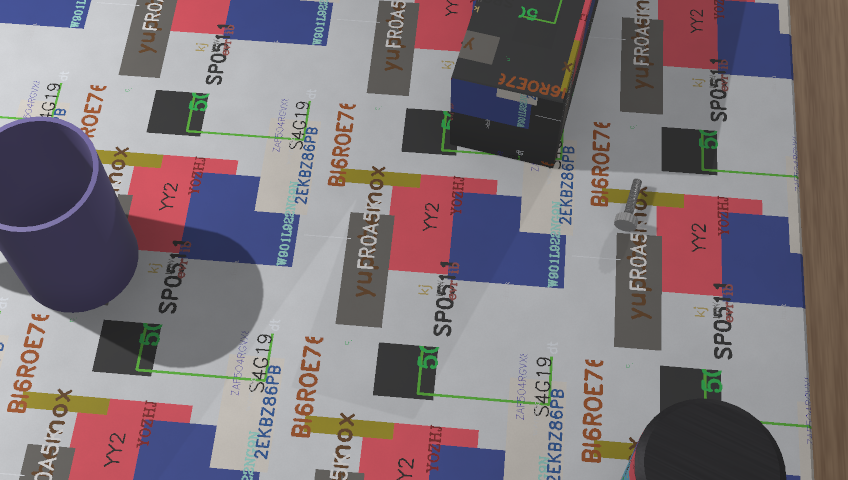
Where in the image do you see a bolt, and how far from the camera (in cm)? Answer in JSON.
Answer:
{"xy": [627, 216], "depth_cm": 78.6}

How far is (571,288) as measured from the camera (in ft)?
2.556

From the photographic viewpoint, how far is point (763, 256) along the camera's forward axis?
31.04 inches

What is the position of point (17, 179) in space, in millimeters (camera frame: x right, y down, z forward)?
(-242, -36, 749)

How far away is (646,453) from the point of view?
24.27 inches

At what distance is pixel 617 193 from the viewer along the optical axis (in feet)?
2.657

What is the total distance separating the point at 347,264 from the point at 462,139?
4.44 inches

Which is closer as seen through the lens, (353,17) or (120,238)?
(120,238)

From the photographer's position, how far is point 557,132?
780 mm

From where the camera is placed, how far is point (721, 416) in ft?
2.050

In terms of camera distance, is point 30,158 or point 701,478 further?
point 30,158

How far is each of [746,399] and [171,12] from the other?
1.530 feet

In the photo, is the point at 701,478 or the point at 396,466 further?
the point at 396,466

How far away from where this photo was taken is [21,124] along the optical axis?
2.336ft

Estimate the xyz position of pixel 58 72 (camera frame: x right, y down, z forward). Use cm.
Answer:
(-24.9, -11.4, 85.7)

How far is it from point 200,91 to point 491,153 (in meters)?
0.202

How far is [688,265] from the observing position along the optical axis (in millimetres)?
786

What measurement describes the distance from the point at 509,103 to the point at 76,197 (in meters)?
0.277
